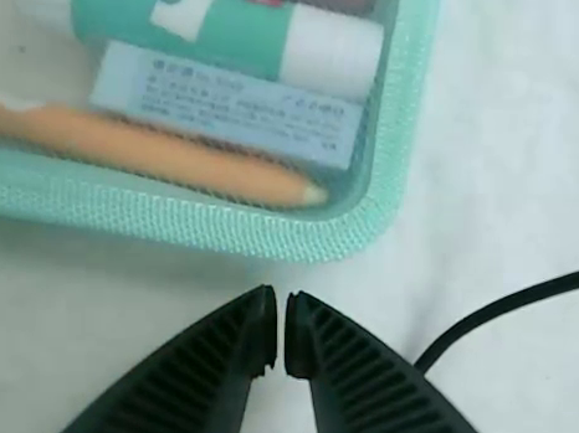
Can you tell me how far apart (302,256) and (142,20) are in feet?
0.271

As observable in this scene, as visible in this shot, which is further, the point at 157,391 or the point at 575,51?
the point at 575,51

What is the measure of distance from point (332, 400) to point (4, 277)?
115 millimetres

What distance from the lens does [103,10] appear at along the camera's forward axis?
166 millimetres

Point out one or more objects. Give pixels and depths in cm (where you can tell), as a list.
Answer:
- pale blue eraser [230, 102]: 16.7 cm
- yellow pencil [119, 147]: 16.2 cm
- teal-and-white glue stick [193, 15]: 16.4 cm
- black cable [553, 287]

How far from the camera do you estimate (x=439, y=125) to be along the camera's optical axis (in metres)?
0.195

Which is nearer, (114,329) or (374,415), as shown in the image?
(374,415)

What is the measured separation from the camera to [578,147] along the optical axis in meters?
0.198

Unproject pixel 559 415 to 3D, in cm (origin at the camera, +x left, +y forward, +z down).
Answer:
(-9.0, 18.1, 6.6)

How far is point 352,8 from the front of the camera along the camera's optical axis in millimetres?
179

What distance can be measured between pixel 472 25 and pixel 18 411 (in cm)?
19.5

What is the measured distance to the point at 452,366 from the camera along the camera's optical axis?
180mm

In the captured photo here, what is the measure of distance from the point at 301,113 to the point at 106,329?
0.086 m

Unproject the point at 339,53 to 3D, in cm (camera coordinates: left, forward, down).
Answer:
(-1.5, 16.3, -4.7)

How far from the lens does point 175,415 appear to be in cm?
9.3

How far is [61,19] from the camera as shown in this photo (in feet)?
0.557

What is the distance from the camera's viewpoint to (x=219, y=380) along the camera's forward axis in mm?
103

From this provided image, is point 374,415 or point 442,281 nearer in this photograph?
point 374,415
